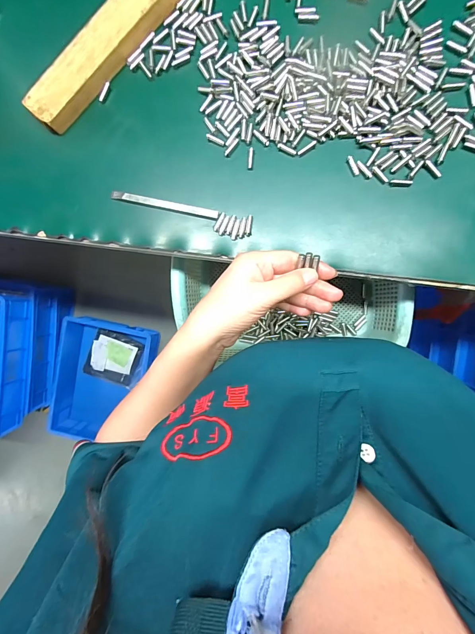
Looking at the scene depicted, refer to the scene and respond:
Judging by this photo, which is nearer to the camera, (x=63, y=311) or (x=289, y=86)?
(x=289, y=86)

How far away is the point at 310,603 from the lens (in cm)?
13.9

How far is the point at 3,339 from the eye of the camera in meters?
0.854

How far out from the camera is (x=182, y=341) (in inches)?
11.11

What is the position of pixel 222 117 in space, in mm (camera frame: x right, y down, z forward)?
(-15, -211, 336)

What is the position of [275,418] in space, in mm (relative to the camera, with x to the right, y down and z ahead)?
(25, 66, 207)

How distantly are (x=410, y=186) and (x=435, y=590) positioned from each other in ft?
1.069

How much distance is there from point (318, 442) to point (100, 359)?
1.055m

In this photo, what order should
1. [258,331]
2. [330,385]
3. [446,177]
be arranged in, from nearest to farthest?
[330,385], [446,177], [258,331]

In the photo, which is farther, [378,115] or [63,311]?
[63,311]

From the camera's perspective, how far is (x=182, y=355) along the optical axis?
28.2 centimetres

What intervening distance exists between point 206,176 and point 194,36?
0.478 feet

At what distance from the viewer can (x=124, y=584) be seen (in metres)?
0.151

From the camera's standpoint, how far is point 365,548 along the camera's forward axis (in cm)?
15.0

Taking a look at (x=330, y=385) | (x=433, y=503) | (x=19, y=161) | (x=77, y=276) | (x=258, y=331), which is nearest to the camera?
(x=433, y=503)

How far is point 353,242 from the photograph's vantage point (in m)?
0.332

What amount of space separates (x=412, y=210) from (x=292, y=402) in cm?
24.5

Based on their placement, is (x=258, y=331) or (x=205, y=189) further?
(x=258, y=331)

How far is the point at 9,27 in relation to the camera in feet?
1.516

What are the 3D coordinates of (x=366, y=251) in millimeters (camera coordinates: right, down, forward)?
(134, -68, 331)

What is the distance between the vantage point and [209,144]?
0.341m

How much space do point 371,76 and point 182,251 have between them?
10.13 inches

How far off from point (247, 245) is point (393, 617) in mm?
297
